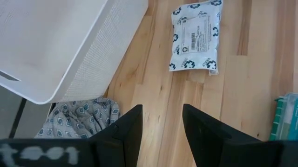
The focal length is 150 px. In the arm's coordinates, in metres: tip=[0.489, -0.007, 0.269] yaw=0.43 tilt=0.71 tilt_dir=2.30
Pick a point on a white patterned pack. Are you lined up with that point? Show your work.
White patterned pack: at (195, 36)
Where the gripper would land if lowered vertically: (183, 127)
Offset right in the image ~ 0.048 m
Offset up in the image ~ 0.205 m
Image right, in the arm's axes = (cos(yaw), sin(yaw)) = (cos(0.43), sin(0.43)) = (0.909, 0.417)
Image up, in the arm's axes = (-sin(yaw), cos(yaw)) = (-0.417, 0.909)
Move = offset right * image right + offset up * image up = 0.048 * (0.909, 0.417) + 0.205 * (-0.417, 0.909) = (-0.042, 0.206) m
New position = tip + move = (0.489, -0.007) + (-0.042, 0.206) = (0.447, 0.199) m
Length of the move = sqrt((-0.042)**2 + 0.206**2) = 0.210 m
Lined up (within 0.02 m)? 0.210 >= 0.02, so no
